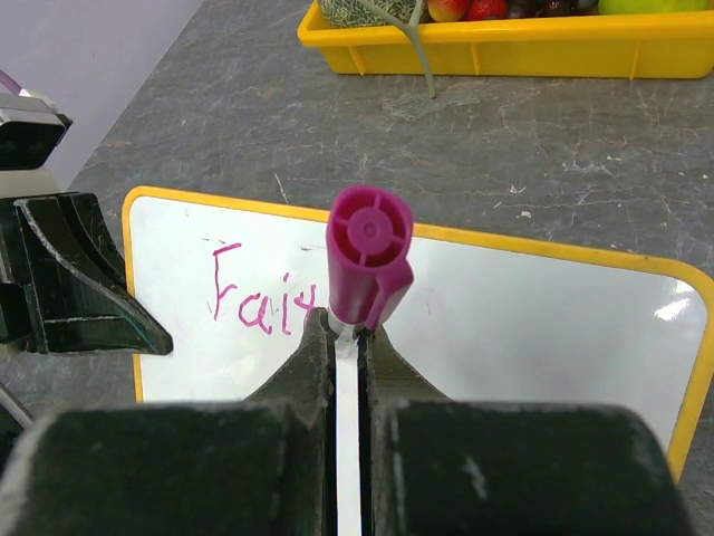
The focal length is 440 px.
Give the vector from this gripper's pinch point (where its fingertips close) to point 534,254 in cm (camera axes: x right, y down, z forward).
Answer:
(7.0, -2.4, 1.6)

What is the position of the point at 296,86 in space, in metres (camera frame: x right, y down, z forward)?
(-0.069, -0.214, 0.509)

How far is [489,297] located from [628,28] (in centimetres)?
25.2

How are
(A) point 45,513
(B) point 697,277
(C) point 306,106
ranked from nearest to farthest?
1. (A) point 45,513
2. (B) point 697,277
3. (C) point 306,106

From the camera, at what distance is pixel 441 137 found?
0.396 meters

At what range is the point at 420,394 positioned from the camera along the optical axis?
85 millimetres

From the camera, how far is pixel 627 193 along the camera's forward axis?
31.1 cm

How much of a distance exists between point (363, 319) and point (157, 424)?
60mm

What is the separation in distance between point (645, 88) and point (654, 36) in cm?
5.2

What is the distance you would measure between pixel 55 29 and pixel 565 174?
0.692m

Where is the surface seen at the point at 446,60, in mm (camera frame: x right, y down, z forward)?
(84, -191, 399)

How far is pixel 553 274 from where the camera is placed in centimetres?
16.5

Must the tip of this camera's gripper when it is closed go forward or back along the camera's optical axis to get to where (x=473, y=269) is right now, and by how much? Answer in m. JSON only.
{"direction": "forward", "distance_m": 0.031}

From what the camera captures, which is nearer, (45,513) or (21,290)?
(45,513)

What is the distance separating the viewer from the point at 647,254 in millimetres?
290

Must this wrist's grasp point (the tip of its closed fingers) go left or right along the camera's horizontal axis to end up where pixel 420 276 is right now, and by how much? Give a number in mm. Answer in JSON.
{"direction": "right", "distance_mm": 31}

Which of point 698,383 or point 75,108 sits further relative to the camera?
point 75,108

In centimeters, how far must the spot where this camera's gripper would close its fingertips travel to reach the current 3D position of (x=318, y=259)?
7.0

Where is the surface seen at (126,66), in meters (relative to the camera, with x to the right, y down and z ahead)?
(-0.366, -0.324, 0.691)

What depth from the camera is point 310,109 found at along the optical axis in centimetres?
48.2

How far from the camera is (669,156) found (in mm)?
311

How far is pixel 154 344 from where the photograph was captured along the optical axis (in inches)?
10.66

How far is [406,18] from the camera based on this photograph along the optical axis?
0.404 m

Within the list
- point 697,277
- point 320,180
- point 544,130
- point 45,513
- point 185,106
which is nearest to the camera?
point 45,513

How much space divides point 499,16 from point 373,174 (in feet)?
0.596

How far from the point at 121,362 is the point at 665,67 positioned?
1.763 ft

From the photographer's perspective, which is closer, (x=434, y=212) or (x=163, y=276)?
(x=163, y=276)
